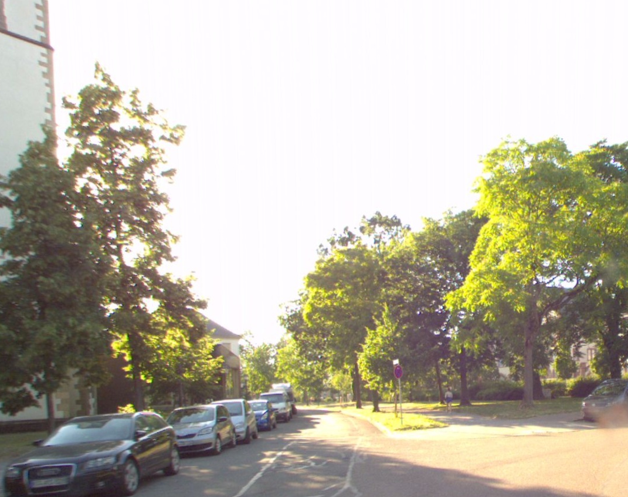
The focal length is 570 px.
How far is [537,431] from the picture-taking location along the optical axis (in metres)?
17.4

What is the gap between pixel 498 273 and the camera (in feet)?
80.3

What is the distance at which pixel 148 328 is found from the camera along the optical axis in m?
27.0

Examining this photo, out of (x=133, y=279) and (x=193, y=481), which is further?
(x=133, y=279)

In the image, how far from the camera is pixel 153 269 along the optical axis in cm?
2973

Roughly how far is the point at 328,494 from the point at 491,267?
1881cm

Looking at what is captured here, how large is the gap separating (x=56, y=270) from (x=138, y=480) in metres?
10.9

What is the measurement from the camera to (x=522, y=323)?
3404 cm

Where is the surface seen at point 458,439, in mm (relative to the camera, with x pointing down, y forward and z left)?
(5714, 16702, -4351)

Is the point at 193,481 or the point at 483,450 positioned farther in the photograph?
the point at 483,450

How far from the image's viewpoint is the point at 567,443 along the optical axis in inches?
489

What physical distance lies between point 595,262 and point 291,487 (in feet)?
61.5

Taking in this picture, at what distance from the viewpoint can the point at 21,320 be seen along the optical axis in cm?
1980

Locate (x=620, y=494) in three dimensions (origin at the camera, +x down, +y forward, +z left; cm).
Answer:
(307, 633, -394)

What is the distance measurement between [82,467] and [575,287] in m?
26.4

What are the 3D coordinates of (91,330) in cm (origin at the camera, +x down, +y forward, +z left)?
(252, 1904, 626)

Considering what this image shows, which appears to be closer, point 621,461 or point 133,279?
point 621,461

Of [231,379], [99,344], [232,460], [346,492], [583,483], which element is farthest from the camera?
[231,379]

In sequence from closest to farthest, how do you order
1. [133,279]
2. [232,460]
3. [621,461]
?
[621,461] < [232,460] < [133,279]

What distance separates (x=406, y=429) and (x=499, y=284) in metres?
7.52

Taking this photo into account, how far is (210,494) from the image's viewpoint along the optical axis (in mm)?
9285

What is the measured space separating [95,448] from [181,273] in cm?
1872

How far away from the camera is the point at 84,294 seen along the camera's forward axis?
20.9 metres
